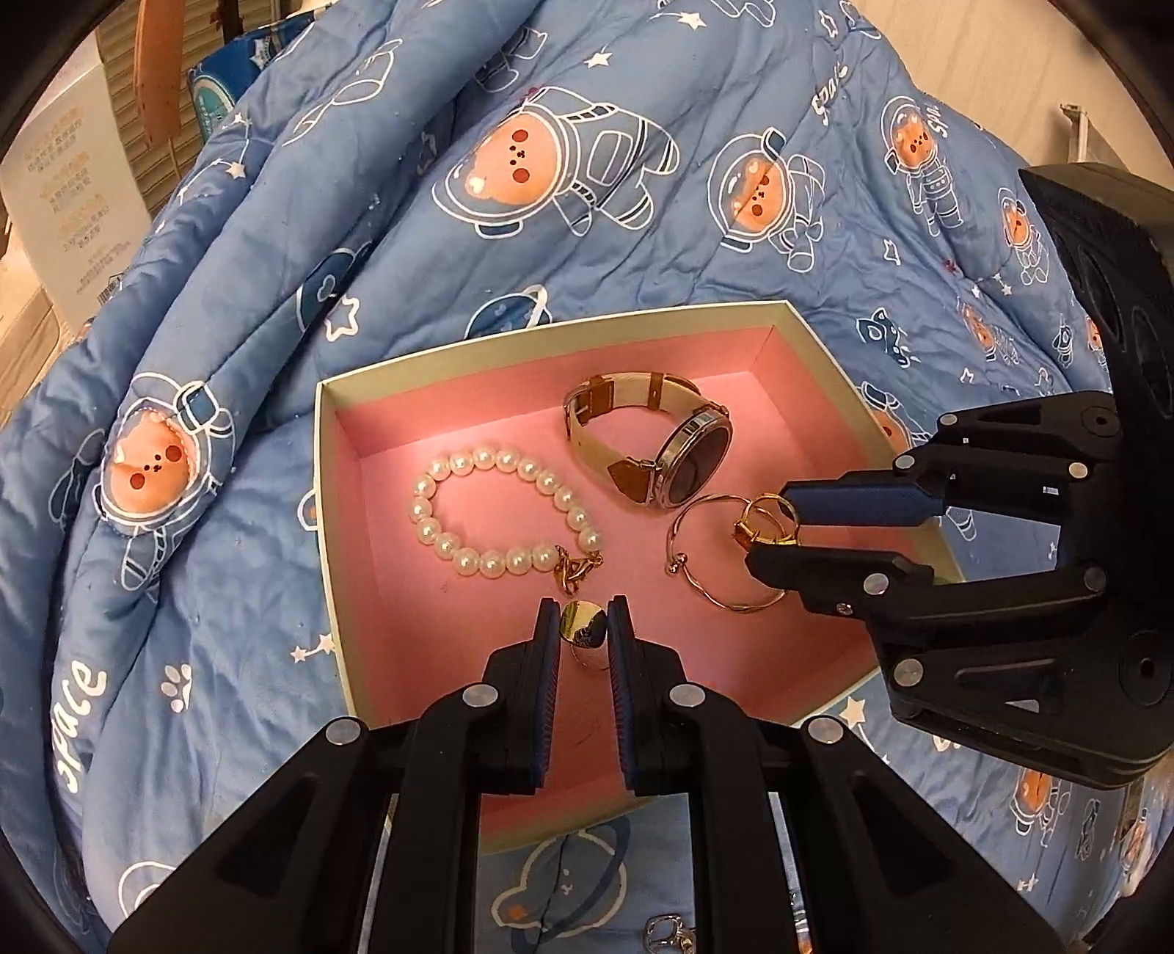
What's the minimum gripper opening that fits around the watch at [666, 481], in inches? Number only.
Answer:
2.5
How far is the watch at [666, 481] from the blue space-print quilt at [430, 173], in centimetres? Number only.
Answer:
19.0
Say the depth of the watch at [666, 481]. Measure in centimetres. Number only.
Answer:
15.2
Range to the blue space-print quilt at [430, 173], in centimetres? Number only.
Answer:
17.3
